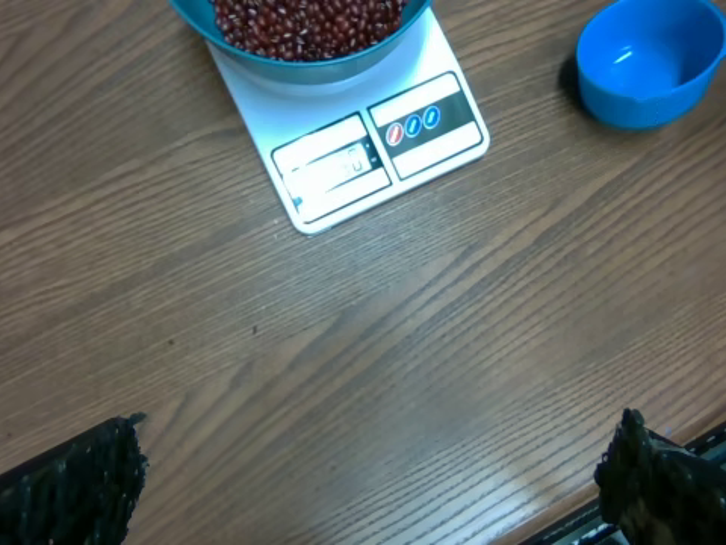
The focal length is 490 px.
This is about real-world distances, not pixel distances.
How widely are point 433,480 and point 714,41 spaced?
34.7cm

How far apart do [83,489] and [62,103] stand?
1.173ft

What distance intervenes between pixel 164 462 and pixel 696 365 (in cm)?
39.0

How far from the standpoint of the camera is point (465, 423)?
34.7cm

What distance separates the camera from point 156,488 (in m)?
0.339

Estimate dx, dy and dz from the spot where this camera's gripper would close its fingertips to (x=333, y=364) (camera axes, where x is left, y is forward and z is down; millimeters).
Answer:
(23, 252, 30)

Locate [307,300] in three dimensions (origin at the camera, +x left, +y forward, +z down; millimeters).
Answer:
(38, 350, 20)

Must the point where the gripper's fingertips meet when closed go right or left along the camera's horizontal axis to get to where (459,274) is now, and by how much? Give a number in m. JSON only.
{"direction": "right", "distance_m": 0.067}

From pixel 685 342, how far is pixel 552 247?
0.123 metres

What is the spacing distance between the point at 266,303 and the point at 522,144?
220 mm

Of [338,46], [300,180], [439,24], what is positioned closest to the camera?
[338,46]

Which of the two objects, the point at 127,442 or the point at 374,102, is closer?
the point at 127,442

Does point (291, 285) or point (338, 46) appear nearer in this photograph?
point (338, 46)

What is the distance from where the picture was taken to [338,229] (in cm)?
35.4

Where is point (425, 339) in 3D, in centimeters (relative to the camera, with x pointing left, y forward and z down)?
(-4.5, 35.0, 4.8)

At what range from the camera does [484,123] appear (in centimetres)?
36.2

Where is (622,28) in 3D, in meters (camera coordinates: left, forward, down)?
(-0.183, 0.336, -0.172)

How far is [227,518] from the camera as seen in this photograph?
0.338 m

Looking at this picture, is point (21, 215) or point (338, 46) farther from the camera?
point (21, 215)

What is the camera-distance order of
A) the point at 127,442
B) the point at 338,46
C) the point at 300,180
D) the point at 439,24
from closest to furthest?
1. the point at 127,442
2. the point at 338,46
3. the point at 300,180
4. the point at 439,24

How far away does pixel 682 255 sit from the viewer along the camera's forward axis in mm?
359

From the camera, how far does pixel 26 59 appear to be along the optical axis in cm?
35.7

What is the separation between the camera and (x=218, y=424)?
34.3 centimetres

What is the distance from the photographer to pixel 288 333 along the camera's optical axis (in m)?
0.348

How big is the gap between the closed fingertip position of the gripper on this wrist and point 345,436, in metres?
0.262

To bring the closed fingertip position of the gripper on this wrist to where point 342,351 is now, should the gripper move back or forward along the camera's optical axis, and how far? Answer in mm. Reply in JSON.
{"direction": "forward", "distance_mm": 253}

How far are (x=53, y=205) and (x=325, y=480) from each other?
0.888 feet
